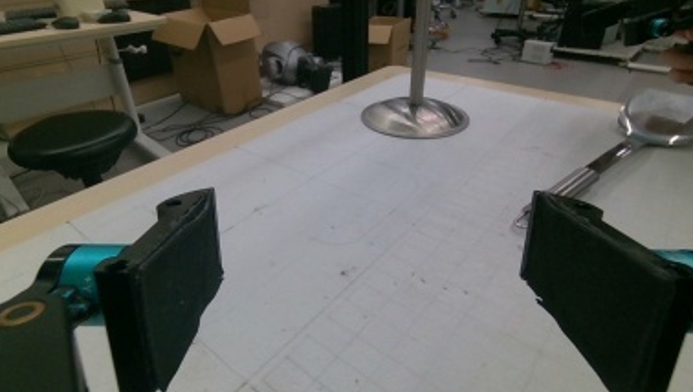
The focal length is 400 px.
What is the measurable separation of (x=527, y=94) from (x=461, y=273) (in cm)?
48.7

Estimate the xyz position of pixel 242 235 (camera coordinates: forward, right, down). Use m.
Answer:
(0.344, -0.090, 0.034)

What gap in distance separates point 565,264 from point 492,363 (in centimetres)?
18.0

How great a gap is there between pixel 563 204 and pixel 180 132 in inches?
87.56

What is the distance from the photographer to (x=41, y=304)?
0.060 meters

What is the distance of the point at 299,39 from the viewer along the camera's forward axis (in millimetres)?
3082

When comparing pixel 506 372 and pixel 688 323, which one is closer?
pixel 688 323

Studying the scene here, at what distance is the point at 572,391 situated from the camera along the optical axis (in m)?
0.226

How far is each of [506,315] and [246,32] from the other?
86.31 inches

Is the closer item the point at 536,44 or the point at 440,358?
the point at 440,358

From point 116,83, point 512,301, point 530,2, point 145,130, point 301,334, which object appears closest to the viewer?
point 301,334

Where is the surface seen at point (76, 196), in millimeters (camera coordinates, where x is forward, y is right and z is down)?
(399, -280, 1)

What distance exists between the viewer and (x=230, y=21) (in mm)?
2045

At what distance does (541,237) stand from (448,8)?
489.3 cm

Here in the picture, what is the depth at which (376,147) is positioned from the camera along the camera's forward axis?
1.610 ft

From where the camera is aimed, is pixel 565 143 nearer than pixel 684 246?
No

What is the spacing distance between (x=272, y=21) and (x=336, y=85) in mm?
804

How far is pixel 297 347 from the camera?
0.818ft

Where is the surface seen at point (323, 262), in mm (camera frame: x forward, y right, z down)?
(314, -18, 53)

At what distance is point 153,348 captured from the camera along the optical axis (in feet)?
0.217

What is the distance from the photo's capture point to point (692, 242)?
336 mm

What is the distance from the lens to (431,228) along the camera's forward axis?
352 millimetres

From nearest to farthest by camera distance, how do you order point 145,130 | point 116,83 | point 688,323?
1. point 688,323
2. point 116,83
3. point 145,130
